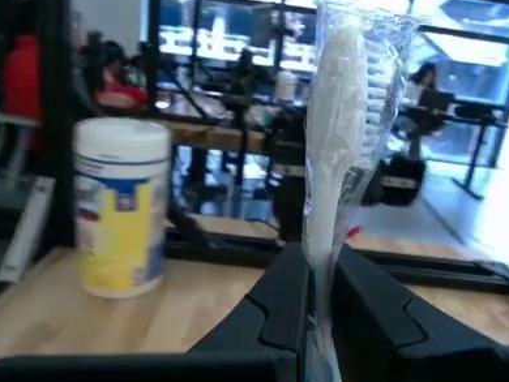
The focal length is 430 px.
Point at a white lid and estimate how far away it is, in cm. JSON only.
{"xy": [112, 138], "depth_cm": 47.9}
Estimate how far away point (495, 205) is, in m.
3.688
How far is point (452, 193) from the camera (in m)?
3.849
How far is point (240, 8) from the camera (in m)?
3.758
